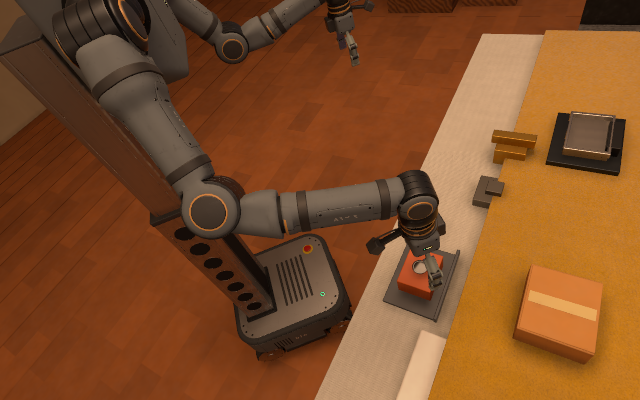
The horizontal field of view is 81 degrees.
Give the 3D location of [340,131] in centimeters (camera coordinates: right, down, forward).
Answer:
(13.6, -45.4, 247.3)

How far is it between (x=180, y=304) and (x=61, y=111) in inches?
56.05

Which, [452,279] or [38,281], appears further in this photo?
[38,281]

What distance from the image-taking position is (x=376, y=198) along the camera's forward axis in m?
0.58

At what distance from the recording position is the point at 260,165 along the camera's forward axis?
2.46 m

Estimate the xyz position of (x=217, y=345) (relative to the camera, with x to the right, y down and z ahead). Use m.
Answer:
(-0.482, 0.684, 1.754)

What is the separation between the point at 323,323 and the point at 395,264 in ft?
2.12

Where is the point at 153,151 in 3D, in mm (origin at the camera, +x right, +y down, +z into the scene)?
(-245, -71, 550)

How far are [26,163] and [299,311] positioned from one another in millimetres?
3127

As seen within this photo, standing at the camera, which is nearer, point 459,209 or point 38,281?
point 459,209

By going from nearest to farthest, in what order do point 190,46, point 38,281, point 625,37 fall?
point 625,37
point 38,281
point 190,46

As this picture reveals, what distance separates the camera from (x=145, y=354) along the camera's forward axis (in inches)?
71.61

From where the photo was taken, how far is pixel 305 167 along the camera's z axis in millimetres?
2345

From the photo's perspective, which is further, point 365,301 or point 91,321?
point 91,321

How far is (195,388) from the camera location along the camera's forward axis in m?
1.65

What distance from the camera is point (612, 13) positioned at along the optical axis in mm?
1719

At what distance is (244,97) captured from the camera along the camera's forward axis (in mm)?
3024

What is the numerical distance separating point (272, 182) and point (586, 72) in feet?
5.42

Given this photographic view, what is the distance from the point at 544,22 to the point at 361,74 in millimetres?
1327

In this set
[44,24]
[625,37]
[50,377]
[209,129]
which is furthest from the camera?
[209,129]

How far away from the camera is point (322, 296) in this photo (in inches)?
59.07

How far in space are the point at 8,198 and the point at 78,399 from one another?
204.7 centimetres

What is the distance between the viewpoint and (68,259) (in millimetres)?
2368
